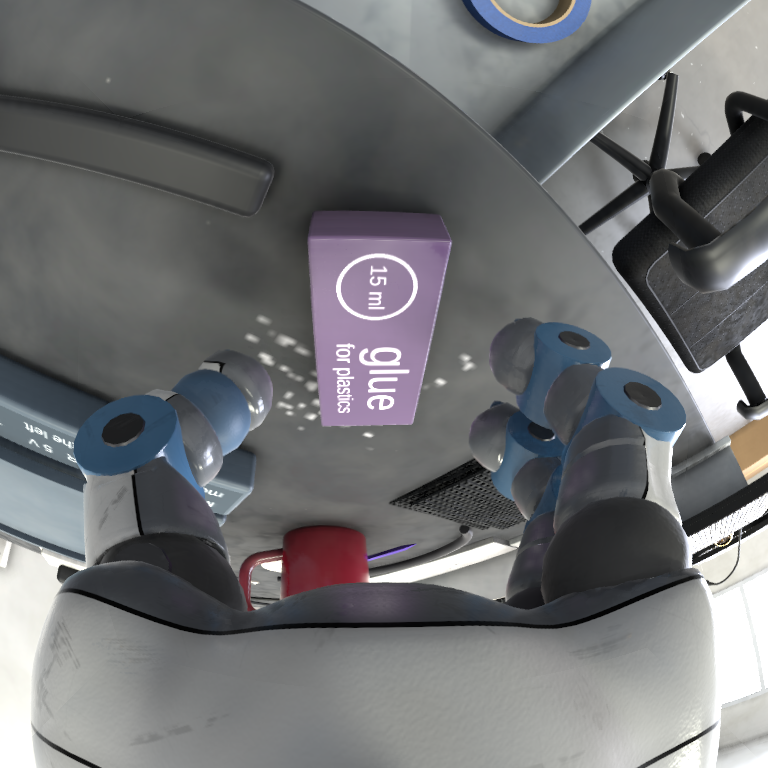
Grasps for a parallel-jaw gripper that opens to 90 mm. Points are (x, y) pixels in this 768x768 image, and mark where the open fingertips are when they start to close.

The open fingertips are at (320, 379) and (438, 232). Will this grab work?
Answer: No

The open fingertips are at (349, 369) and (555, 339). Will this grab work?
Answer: No

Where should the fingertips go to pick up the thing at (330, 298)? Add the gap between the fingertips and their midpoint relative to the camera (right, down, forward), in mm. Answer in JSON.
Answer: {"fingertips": [[286, 327], [452, 326]], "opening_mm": 62, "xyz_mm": [-5, -21, 143]}

